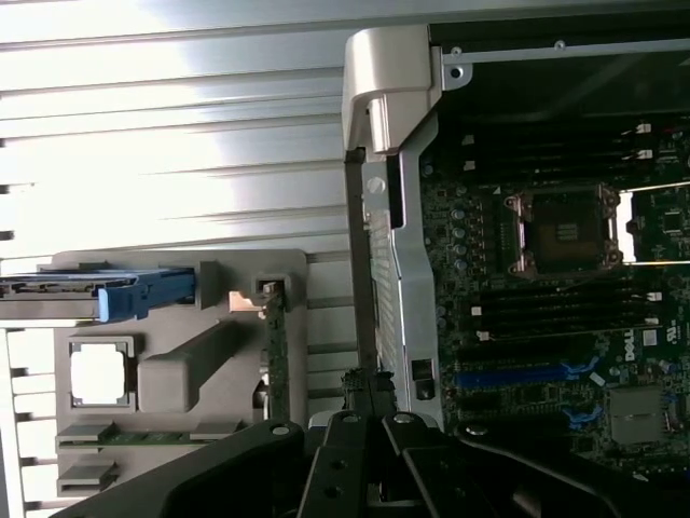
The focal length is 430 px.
Query: If I'm looking through this camera, how far away is the surface at (426, 269) in millimetres? Number only.
Result: 203
Query: Work out how far the surface at (617, 307) is from the camera's viewpoint. I need it in millimetres. Number only.
Result: 350
Query: Please verify whether the lens is less than 200 mm from the surface at (59, 446).
Result: No.
